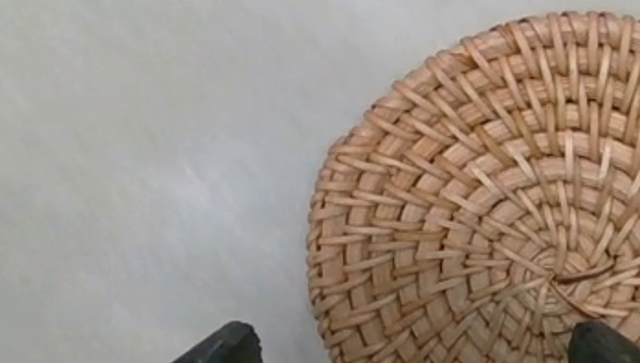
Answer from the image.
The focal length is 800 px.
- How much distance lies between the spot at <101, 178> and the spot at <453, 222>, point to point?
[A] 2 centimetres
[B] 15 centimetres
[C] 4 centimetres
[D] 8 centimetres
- D
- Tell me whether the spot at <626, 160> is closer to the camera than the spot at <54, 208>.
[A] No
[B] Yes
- B
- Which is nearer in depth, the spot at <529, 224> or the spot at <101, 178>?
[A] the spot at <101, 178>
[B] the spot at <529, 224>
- B
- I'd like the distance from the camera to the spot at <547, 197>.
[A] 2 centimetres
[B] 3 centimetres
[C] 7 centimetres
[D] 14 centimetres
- D
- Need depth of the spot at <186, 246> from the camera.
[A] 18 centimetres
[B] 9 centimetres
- A
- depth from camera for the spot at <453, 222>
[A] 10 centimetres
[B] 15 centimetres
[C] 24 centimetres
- B
